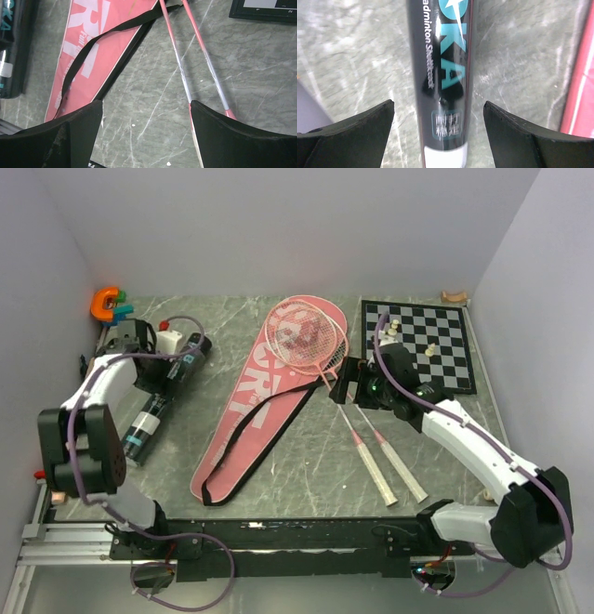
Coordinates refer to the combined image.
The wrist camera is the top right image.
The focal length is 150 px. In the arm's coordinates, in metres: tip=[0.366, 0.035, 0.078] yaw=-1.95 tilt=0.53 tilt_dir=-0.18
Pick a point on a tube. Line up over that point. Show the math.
Tube: at (445, 66)
Where the gripper would land: (438, 102)
Error right in the image ~ 0.007 m
Error up in the image ~ 0.036 m
Image right, in the arm's axes = (cos(yaw), sin(yaw)) = (cos(-1.95), sin(-1.95)) = (-0.370, -0.929)
Image up, in the arm's axes = (-sin(yaw), cos(yaw)) = (0.929, -0.370)
Move = error right * image right + error up * image up = 0.007 * (-0.370, -0.929) + 0.036 * (0.929, -0.370) = (0.031, -0.020) m
New position = tip + move = (0.366, 0.035) + (0.031, -0.020) = (0.397, 0.015) m
Distance to move = sqrt(0.031**2 + (-0.020)**2) = 0.037 m
Lined up before moving (within 0.02 m)? 0.037 >= 0.02, so no
